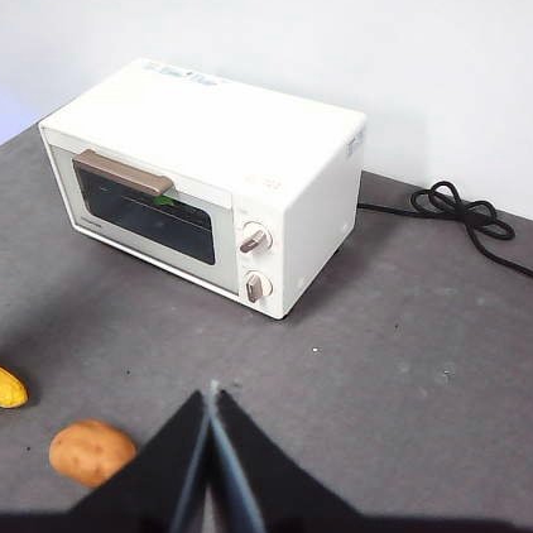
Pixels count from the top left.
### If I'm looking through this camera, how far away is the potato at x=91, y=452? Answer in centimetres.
Roughly 56.7 centimetres

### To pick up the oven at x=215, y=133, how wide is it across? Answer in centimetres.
Roughly 26.5 centimetres

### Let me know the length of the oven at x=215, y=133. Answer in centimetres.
Roughly 42.8 centimetres

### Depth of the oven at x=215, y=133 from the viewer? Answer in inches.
Roughly 26.7 inches

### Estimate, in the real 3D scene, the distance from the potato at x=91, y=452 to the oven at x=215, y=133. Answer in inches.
Roughly 15.2 inches

